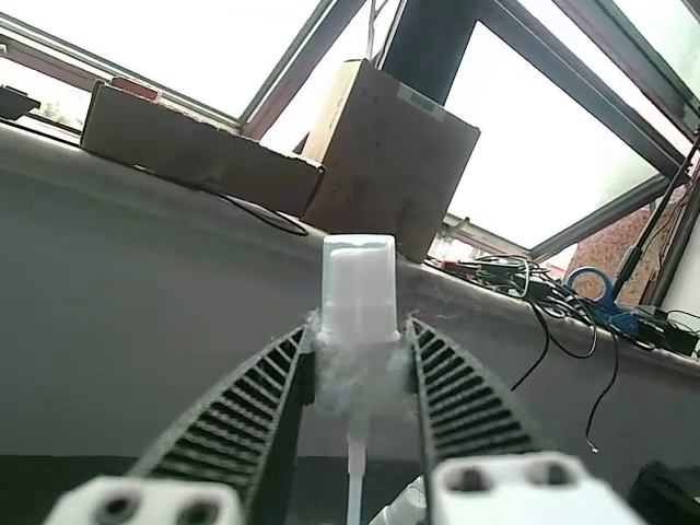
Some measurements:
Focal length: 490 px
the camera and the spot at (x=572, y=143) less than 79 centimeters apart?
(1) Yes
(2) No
2

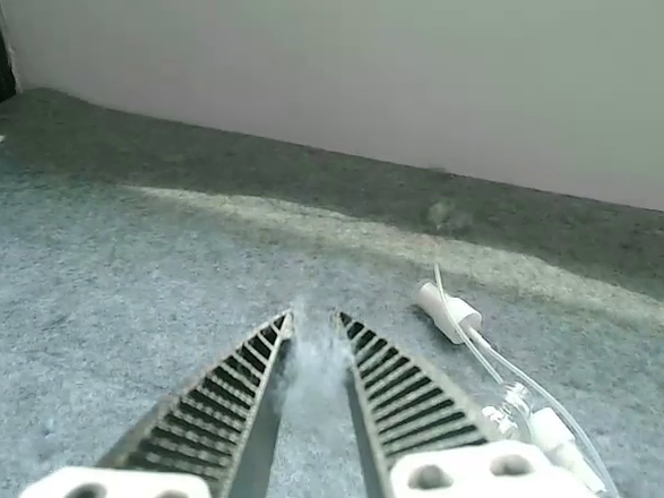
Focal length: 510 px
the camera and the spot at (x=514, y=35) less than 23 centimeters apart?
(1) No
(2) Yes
1

